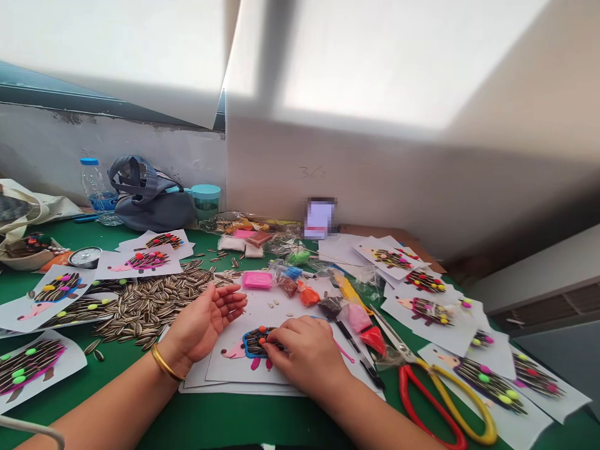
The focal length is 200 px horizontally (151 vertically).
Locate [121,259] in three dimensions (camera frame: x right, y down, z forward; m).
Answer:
(-0.379, 0.098, 0.365)

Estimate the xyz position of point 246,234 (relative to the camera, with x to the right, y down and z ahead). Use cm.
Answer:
(-14.5, 3.6, 52.4)

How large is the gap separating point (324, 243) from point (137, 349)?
49.8cm

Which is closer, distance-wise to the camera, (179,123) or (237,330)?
(237,330)

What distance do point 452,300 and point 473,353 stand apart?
0.381ft

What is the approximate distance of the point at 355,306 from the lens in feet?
1.33

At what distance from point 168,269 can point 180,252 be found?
0.187 ft

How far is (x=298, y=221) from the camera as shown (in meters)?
0.66

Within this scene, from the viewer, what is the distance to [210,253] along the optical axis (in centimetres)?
47.6

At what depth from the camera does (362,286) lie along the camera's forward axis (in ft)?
1.63

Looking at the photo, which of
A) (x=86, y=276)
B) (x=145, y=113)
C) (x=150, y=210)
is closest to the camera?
(x=86, y=276)

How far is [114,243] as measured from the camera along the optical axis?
43.0 cm

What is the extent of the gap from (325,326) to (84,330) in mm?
396

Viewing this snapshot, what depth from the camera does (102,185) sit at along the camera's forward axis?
0.42 meters

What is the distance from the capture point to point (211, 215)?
516 mm

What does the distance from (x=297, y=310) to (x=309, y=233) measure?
0.32 metres

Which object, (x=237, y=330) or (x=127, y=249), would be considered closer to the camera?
(x=237, y=330)

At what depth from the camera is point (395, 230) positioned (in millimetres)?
727

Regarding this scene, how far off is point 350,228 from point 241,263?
388mm

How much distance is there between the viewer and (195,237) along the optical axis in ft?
1.62

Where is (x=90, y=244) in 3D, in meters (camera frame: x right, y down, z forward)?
(-0.521, 0.065, 0.413)

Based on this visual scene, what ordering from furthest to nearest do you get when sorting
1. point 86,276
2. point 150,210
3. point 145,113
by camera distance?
point 150,210
point 145,113
point 86,276
